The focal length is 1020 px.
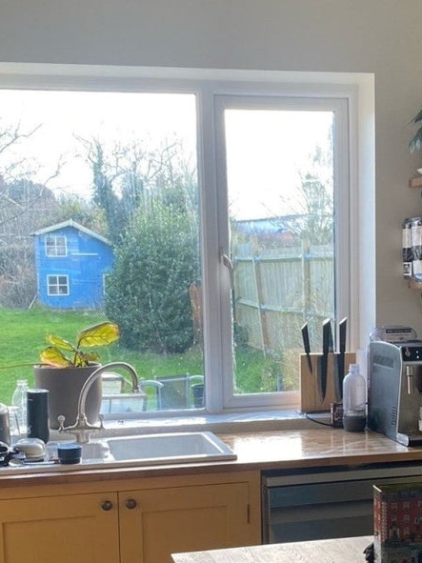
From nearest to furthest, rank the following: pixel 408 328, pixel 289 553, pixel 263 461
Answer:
1. pixel 289 553
2. pixel 263 461
3. pixel 408 328

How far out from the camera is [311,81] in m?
3.92

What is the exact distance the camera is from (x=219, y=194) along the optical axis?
3873mm

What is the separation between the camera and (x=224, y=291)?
12.7 feet

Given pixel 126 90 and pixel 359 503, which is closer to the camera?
pixel 359 503

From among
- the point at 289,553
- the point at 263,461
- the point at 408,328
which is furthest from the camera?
the point at 408,328

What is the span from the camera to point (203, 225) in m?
3.86

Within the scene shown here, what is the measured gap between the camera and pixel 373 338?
3.61m

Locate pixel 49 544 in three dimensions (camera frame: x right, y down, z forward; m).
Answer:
(-0.48, 0.78, 3.00)

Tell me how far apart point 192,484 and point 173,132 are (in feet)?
4.59

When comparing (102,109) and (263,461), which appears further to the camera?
(102,109)

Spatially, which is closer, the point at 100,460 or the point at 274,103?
the point at 100,460

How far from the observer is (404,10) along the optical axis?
384 cm

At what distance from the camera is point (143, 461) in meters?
3.11

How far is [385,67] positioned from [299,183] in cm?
53

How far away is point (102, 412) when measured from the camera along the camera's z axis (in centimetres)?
373

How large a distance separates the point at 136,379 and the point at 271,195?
88 centimetres

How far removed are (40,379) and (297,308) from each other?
3.41ft

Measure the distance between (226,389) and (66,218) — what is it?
0.85 m

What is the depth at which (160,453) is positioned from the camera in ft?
11.5

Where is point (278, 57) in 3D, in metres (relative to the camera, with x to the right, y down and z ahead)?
(0.25, -0.79, 3.76)

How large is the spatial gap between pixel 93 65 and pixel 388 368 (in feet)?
4.70

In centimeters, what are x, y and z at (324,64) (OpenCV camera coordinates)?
(41, -78, 379)
